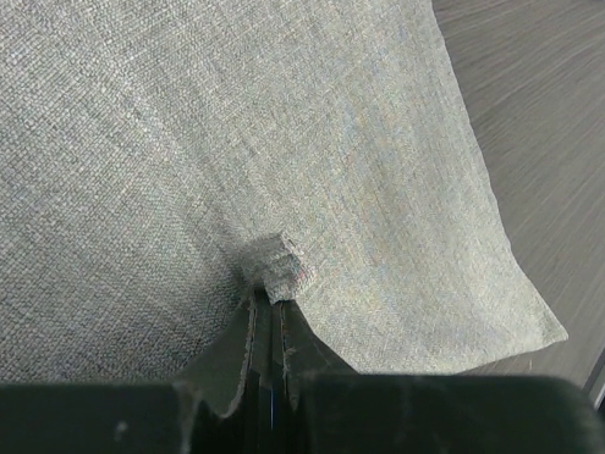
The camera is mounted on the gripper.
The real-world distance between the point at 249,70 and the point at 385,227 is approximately 3.7 in.
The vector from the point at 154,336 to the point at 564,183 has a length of 13.4 in.
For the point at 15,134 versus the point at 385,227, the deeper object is the point at 385,227.
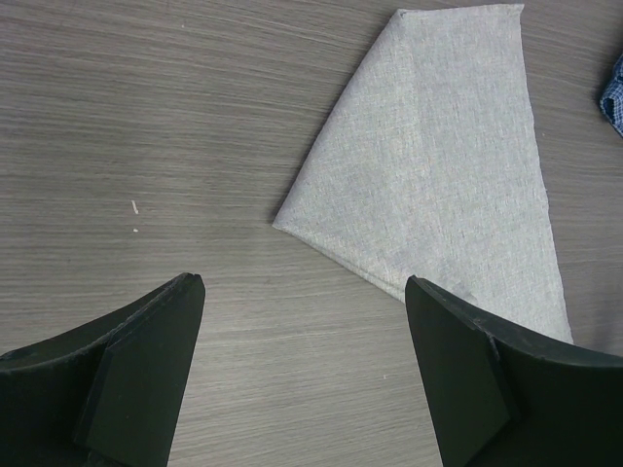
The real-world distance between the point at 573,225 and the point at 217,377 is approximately 17.6 in.
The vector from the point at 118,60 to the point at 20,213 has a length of 5.1 in.
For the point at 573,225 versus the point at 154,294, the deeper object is the point at 573,225.
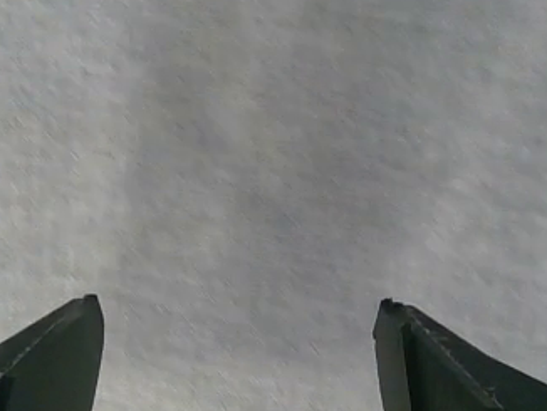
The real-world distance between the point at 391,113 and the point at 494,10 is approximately 1.4 in.
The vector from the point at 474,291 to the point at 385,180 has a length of 1.7 in.
